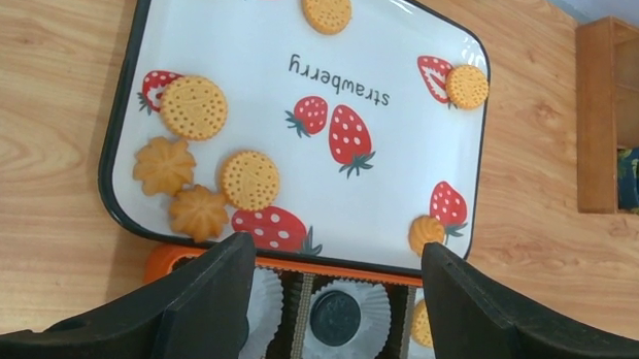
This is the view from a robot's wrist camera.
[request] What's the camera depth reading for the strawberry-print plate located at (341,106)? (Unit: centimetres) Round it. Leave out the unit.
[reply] 40
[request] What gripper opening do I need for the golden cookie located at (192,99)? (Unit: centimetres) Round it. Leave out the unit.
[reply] 5
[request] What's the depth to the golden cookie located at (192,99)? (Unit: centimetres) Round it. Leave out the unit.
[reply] 33
